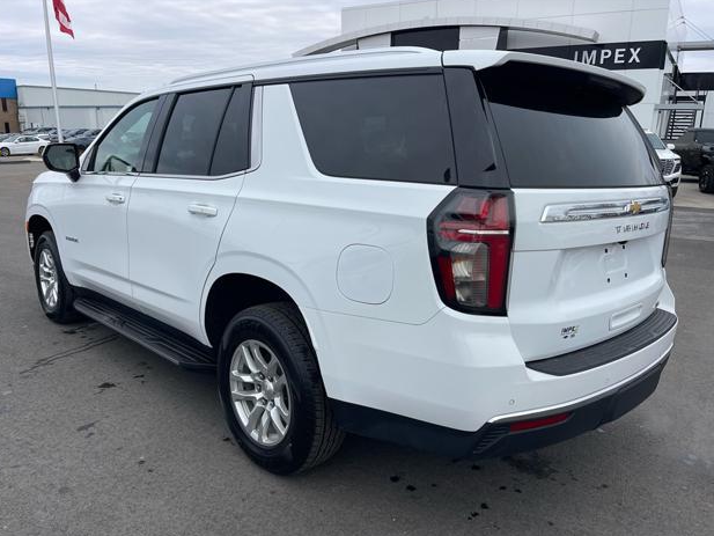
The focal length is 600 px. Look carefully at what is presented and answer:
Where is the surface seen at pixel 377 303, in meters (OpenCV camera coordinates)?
(0.08, 0.14, 2.35)

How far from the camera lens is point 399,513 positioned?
2.74m

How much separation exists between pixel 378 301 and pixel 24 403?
2693 mm

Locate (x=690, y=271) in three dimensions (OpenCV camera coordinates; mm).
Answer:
(4461, 46, 7934)

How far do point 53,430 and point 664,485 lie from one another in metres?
3.33

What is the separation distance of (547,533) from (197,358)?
6.80 feet

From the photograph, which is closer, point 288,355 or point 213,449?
point 288,355

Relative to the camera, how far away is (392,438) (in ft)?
8.05

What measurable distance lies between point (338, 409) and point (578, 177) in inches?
55.4

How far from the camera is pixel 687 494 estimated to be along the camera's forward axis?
9.56 feet

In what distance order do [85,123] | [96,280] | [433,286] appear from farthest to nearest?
[85,123] > [96,280] > [433,286]

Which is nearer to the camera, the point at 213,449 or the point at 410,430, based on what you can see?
the point at 410,430

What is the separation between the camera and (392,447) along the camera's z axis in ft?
10.9

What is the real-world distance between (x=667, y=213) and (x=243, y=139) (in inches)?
86.9

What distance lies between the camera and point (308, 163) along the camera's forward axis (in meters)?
2.72

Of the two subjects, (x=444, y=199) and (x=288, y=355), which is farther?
(x=288, y=355)

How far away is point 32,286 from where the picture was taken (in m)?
6.53

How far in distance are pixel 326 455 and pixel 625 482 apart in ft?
5.05

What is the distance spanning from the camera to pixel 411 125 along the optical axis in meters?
2.41

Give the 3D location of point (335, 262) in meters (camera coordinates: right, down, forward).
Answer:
(-0.09, -0.02, 2.47)

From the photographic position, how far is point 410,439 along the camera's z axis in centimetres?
240

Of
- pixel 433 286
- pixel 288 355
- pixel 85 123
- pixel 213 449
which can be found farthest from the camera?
pixel 85 123

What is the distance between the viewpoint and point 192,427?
137 inches
